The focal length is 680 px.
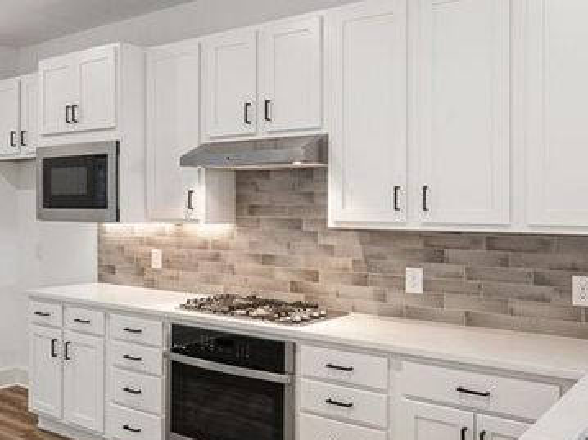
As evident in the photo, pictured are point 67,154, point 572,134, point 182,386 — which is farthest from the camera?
point 67,154

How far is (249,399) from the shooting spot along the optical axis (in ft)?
10.7

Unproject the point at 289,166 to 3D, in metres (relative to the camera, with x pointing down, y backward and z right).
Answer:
(-0.28, -3.54, -0.05)

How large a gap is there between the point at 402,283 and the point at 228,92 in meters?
1.32

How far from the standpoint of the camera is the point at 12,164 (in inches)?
206

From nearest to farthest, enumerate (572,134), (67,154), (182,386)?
1. (572,134)
2. (182,386)
3. (67,154)

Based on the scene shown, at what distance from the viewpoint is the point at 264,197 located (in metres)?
3.91

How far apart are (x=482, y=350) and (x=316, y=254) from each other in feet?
3.78

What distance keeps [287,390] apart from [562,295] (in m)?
1.22

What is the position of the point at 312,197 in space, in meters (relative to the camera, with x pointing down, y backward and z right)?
(-0.12, -3.75, 0.07)

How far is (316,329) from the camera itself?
3.12 meters

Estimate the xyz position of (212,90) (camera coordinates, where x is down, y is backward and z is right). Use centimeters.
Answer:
(-71, -370, -46)

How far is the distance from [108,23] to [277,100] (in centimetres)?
186

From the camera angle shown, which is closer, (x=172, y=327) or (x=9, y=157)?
(x=172, y=327)

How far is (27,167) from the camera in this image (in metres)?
5.26

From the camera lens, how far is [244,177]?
13.1 ft

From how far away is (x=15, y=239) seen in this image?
5264 mm

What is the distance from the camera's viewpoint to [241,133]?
360 cm

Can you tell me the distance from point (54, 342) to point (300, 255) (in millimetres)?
1628

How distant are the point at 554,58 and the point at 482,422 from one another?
4.59ft

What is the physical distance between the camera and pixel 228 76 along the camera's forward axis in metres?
3.64

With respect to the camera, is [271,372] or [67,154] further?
[67,154]

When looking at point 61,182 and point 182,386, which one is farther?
point 61,182
